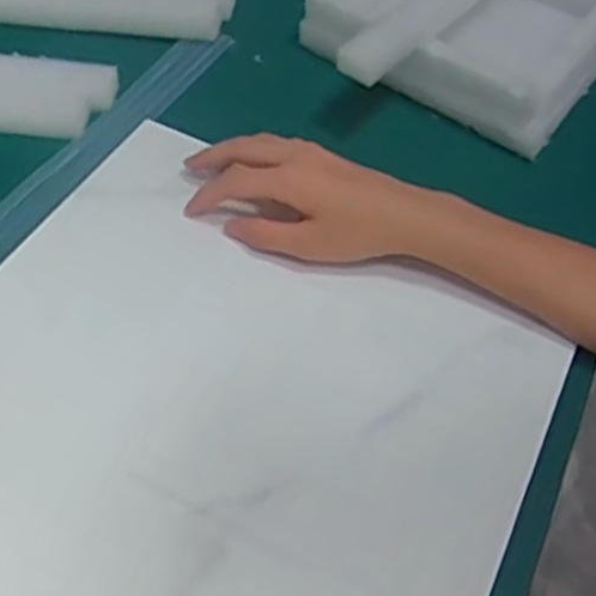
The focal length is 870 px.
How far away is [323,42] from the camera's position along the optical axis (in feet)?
1.991

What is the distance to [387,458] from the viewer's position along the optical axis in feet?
1.406

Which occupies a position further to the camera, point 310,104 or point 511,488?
point 310,104

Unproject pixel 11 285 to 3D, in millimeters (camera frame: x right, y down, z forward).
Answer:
(-154, -7, 475)

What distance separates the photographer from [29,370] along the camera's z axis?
444 millimetres

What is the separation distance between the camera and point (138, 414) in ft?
1.393

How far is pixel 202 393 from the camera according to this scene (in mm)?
432

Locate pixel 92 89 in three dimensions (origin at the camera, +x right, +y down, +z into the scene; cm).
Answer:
(-13.6, -13.9, 57.1)

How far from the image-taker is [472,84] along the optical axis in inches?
21.54

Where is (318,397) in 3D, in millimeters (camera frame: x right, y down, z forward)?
(11, 50, 441)

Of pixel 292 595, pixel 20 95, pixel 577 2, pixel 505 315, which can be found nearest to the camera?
pixel 292 595

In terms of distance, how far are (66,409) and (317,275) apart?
0.487 feet

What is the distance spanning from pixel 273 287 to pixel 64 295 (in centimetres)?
11.2

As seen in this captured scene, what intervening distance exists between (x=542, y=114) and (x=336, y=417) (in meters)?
0.254

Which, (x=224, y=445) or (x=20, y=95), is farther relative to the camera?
(x=20, y=95)

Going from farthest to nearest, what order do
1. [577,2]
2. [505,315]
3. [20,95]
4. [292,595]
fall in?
[577,2] → [20,95] → [505,315] → [292,595]

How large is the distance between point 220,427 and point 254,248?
112 millimetres

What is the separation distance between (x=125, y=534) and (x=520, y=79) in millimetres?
360

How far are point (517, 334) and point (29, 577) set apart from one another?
0.268m

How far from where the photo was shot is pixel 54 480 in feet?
1.342

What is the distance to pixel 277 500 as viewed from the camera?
408 mm

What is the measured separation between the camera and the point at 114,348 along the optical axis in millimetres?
445
